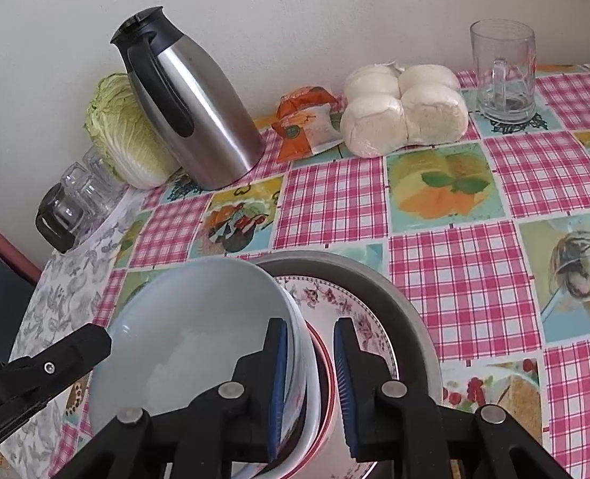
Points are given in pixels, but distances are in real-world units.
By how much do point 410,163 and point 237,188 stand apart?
238 millimetres

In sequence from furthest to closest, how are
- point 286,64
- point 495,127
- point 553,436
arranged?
point 286,64, point 495,127, point 553,436

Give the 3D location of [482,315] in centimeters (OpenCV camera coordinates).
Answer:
(14.7, 6.0, 22.3)

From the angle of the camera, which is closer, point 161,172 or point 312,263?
point 312,263

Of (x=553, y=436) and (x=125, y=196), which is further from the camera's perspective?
(x=125, y=196)

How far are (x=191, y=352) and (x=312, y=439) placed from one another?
0.243ft

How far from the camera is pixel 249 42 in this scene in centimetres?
47.2

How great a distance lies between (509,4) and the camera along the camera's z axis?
332 millimetres

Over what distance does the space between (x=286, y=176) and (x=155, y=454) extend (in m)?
0.38

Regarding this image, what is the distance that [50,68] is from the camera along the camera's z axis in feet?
1.64

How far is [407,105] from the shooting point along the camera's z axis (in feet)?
1.03

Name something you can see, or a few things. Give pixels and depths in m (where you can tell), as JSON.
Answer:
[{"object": "white bowl", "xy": [304, 358], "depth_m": 0.124}, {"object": "glass mug", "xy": [505, 69]}, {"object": "floral plate", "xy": [371, 333], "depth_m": 0.205}, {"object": "grey metal basin", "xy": [393, 299], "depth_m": 0.203}, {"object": "orange packet", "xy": [307, 120], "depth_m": 0.404}, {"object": "pale blue bowl", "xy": [195, 326], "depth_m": 0.160}]

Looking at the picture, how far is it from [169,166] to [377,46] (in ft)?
1.31

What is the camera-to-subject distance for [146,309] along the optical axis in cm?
16.0

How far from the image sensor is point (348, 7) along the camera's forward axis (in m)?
0.41

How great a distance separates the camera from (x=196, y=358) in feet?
0.50

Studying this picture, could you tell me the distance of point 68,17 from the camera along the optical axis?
1.355 ft

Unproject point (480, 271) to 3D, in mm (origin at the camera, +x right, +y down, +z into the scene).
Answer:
(156, 27, 244)
